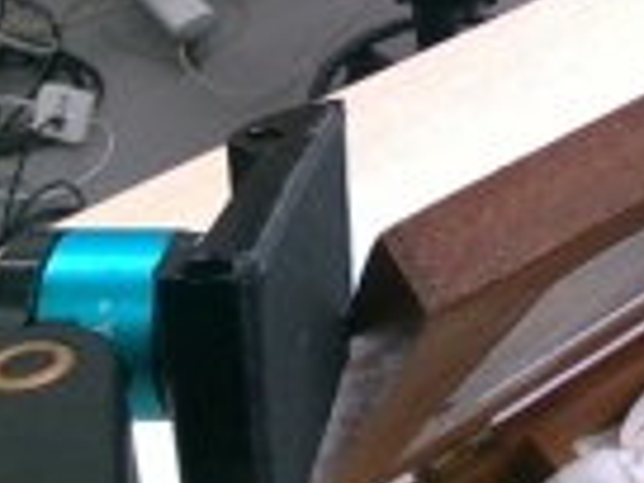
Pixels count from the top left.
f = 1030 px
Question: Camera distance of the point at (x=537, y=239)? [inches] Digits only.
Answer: 3.9

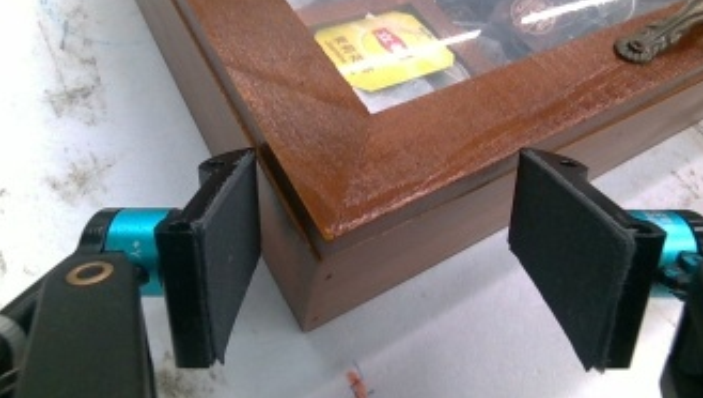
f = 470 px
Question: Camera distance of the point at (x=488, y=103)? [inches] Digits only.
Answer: 4.4

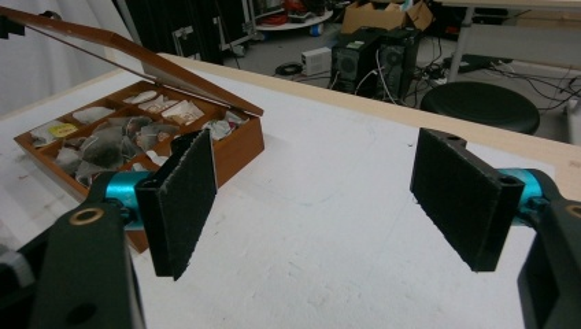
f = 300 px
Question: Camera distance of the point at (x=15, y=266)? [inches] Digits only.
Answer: 2.5

